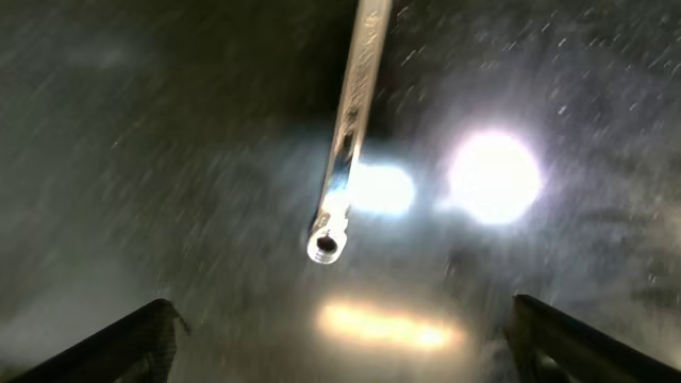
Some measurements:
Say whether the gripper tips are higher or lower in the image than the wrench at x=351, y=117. In the image, the gripper tips appear lower than the wrench at x=351, y=117.
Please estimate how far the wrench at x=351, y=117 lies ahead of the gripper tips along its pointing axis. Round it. Estimated 9 cm.
